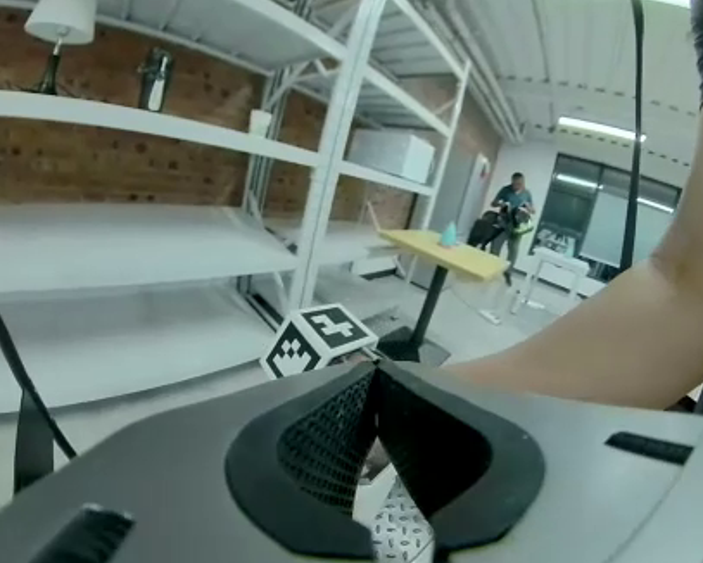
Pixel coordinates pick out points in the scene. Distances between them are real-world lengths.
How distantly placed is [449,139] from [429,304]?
1.167 m

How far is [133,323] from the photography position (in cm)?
102.7

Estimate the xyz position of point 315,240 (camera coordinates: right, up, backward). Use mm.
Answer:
(-161, 176, -1135)

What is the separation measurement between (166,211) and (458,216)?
246.4 centimetres

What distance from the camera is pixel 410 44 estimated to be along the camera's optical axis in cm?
117.6

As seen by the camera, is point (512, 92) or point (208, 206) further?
point (512, 92)

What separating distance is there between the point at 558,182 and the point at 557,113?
155.3cm

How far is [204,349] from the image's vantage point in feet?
3.503

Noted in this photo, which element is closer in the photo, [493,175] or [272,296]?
[272,296]

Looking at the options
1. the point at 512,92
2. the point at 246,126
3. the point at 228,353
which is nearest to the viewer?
the point at 228,353

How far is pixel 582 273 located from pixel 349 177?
257.6cm

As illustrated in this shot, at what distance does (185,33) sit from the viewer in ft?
2.389

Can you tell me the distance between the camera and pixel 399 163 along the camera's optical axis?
1.400 metres

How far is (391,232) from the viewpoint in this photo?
1.463 metres

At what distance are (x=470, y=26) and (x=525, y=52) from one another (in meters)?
0.756

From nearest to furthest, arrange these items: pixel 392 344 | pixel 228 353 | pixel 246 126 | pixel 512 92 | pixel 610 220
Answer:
pixel 228 353
pixel 246 126
pixel 392 344
pixel 512 92
pixel 610 220

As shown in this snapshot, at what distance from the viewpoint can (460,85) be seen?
56.14 inches

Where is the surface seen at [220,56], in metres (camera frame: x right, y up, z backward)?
(-0.675, 1.070, -0.919)

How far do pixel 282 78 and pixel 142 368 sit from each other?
5.107 feet

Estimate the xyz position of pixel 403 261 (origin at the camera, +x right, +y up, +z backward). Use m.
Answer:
(0.610, 0.227, -3.026)

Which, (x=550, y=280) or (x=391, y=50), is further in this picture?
(x=550, y=280)

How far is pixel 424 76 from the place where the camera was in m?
1.585

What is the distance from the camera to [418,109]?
4.065 ft
